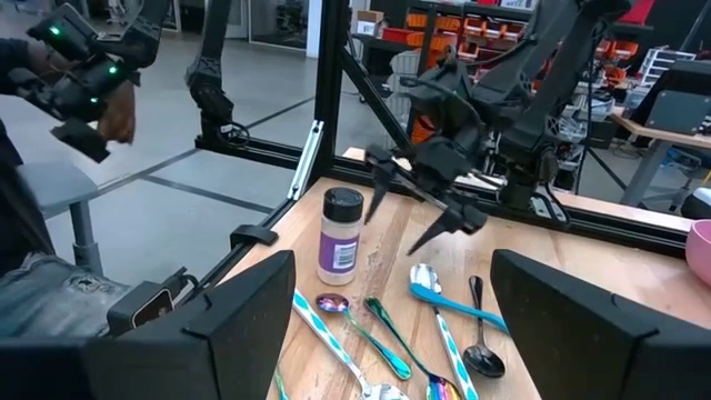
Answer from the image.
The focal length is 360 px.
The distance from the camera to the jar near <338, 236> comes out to 399 millimetres.
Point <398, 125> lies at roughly 624 millimetres from the camera.
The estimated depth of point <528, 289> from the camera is 86 millimetres.
